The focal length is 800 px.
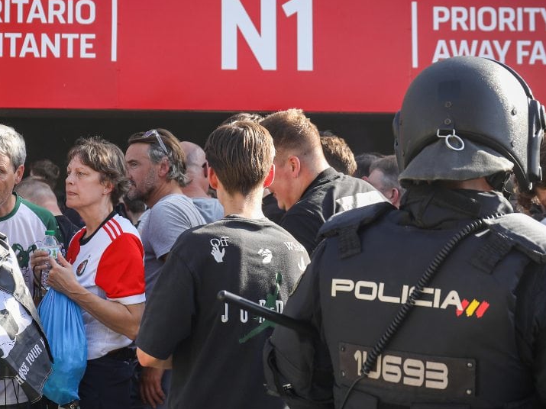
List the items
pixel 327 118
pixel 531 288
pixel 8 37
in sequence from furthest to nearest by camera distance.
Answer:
pixel 327 118 > pixel 8 37 > pixel 531 288

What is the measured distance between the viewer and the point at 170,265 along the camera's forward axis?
2687 millimetres

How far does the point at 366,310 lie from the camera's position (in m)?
1.97

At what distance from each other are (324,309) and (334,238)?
7.3 inches

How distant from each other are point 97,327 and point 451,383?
91.0 inches

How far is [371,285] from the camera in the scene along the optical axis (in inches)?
77.3

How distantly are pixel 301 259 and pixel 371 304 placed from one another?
93 centimetres

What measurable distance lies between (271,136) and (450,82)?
4.67 feet

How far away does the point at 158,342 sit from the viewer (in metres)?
2.61

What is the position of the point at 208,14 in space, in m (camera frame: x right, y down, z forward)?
(-0.52, -1.54, 6.48)

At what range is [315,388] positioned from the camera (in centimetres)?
218

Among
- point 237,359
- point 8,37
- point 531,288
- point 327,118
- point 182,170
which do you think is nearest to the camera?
point 531,288

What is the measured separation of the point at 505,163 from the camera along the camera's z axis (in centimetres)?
197

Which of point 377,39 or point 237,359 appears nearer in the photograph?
point 237,359

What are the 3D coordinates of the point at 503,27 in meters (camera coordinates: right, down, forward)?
(1.91, -1.47, 6.81)

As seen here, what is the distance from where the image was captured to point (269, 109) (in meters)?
6.56

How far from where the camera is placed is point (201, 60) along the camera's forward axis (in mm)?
6500

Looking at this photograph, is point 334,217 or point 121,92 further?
point 121,92

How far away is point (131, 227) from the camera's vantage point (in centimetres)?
386

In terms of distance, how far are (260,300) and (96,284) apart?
1.24 metres

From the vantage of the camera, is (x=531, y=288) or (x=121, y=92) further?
(x=121, y=92)

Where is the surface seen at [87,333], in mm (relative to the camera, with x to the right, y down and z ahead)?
(-885, 618, 3757)

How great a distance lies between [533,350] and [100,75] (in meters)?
5.14
